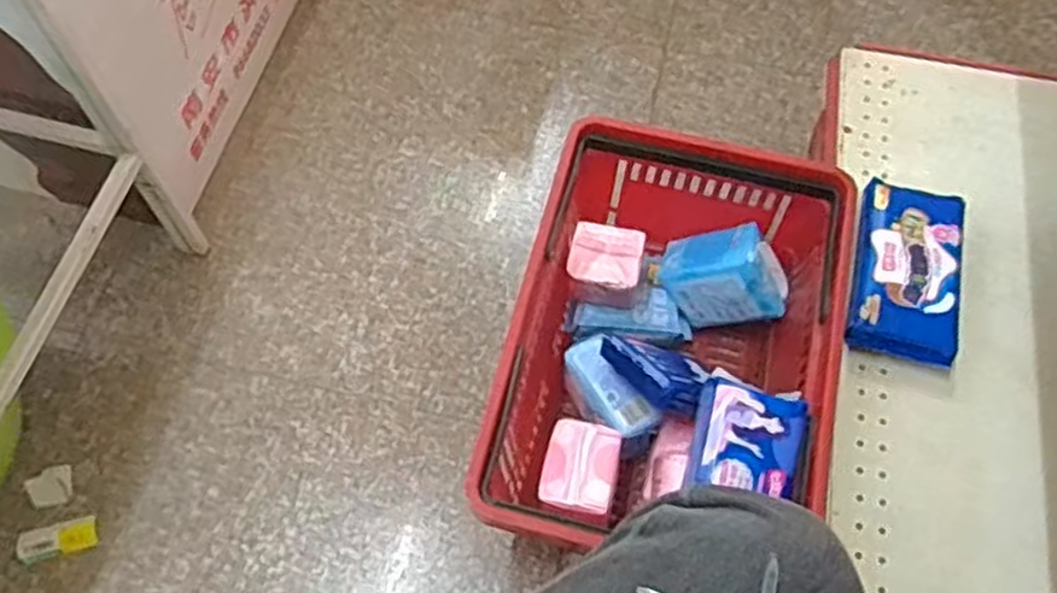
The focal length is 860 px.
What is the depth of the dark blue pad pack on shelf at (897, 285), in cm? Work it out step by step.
Endpoints: (920, 190), (900, 358)
True span ≈ 16.0 cm
Apparent span = √((920 - 900)² + (358 - 190)²) = 169 px
Distance from the camera = focal length · true span / apparent span = 860 · 16.0 / 169 = 81.4 cm
